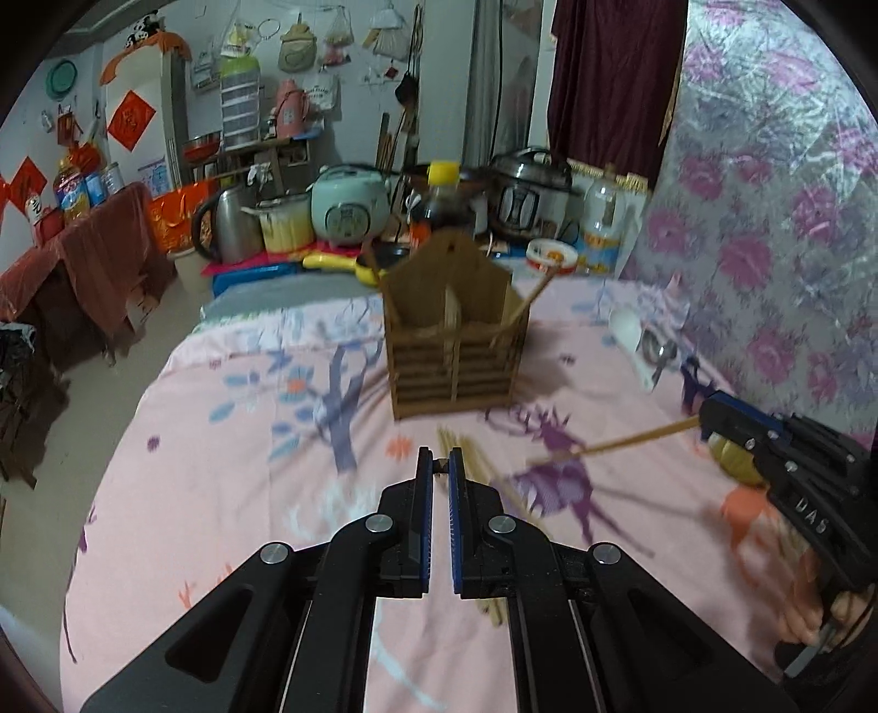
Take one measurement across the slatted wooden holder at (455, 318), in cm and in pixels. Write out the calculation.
Real span ≈ 19.8 cm
Edge pixels: (462, 232), (481, 408)
Apparent span = √((481 - 462)² + (408 - 232)²) = 177 px
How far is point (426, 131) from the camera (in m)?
1.74
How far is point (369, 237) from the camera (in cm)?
82.7
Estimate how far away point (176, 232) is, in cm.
130.4
